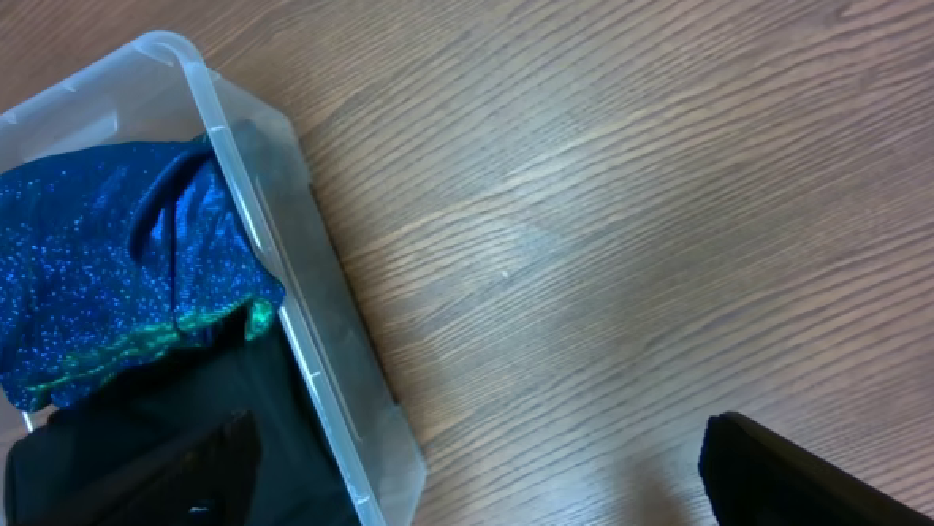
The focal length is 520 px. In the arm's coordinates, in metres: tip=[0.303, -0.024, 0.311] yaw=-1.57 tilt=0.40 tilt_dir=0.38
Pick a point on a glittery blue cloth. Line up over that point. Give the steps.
Glittery blue cloth: at (121, 268)
Spot straight below the gripper: (542, 269)
Gap right in the picture ~ -0.271 m
Gap up in the picture ~ 0.005 m
Picture right, in the arm's axes = (cos(yaw), sin(yaw)) = (cos(-1.57), sin(-1.57)) = (0.001, -1.000)
Picture up, in the arm's axes = (-sin(yaw), cos(yaw)) = (1.000, 0.001)
Move = gap right * picture right + gap up * picture up = -0.271 * (0.001, -1.000) + 0.005 * (1.000, 0.001) = (0.005, 0.271) m
New position = tip + move = (0.303, -0.024) + (0.005, 0.271) = (0.308, 0.247) m
Distance to move = sqrt(0.005**2 + 0.271**2) = 0.271 m
Lined up before the move (within 0.02 m)? 0.271 >= 0.02, so no
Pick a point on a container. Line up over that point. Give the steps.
Container: at (148, 95)
Spot straight below the gripper: (542, 269)
Gap right in the picture ~ -0.276 m
Gap up in the picture ~ 0.125 m
Picture right, in the arm's axes = (cos(yaw), sin(yaw)) = (cos(-1.57), sin(-1.57)) = (0.001, -1.000)
Picture up, in the arm's axes = (-sin(yaw), cos(yaw)) = (1.000, 0.001)
Move = gap right * picture right + gap up * picture up = -0.276 * (0.001, -1.000) + 0.125 * (1.000, 0.001) = (0.125, 0.276) m
New position = tip + move = (0.303, -0.024) + (0.125, 0.276) = (0.428, 0.252) m
Distance to move = sqrt(0.125**2 + 0.276**2) = 0.303 m
Lined up before the move (within 0.02 m)? 0.303 >= 0.02, so no
